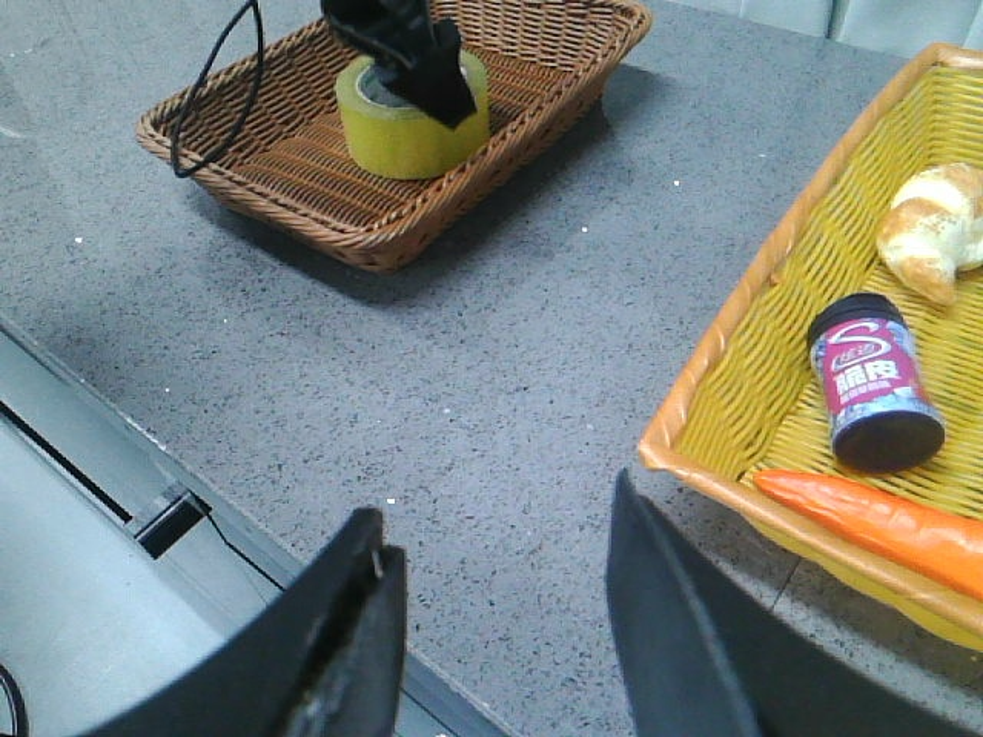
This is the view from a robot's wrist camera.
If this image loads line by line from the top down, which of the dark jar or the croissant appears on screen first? The croissant.
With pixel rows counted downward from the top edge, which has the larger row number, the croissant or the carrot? The carrot.
